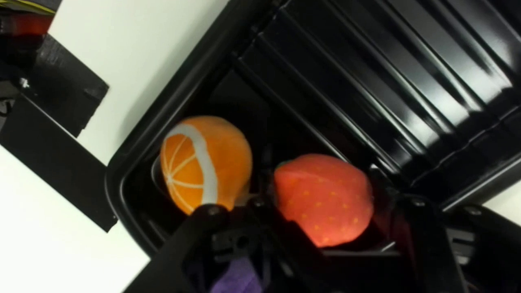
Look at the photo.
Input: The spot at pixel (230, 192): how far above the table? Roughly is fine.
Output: 5cm
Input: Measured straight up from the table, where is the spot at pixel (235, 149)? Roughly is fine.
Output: 4cm
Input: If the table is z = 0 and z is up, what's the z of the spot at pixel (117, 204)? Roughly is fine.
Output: 3cm
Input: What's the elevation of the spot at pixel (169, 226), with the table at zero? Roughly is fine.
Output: 2cm
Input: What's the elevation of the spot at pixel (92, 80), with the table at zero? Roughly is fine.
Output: 0cm
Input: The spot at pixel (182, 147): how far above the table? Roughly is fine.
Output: 4cm
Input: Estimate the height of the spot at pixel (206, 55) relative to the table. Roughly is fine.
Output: 3cm
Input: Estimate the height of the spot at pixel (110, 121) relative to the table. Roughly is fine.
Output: 0cm
